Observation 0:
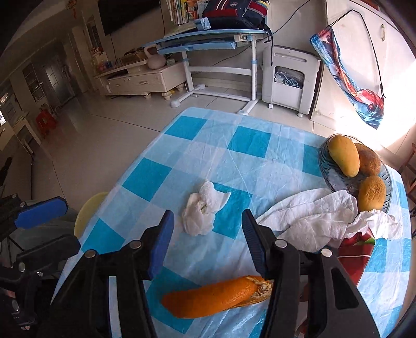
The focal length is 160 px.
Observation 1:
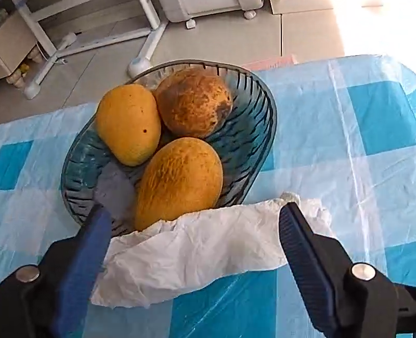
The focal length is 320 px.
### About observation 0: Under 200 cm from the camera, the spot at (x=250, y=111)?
Yes

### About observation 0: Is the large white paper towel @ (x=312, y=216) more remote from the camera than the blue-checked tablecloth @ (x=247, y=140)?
No

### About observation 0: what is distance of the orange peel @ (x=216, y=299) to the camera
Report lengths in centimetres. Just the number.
9.7

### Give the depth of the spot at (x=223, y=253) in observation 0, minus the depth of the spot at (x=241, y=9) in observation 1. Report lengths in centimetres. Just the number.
-87.0

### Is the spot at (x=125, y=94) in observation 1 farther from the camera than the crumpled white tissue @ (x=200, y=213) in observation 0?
Yes

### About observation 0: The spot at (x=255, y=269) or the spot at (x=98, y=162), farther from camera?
spot at (x=98, y=162)

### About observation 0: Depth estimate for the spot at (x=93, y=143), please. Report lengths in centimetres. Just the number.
109.8

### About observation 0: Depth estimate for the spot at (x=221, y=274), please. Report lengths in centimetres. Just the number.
12.7

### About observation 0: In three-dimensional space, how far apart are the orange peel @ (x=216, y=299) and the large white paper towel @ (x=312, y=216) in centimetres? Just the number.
12.5

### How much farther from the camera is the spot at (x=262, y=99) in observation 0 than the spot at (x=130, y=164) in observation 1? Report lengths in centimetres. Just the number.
79.4

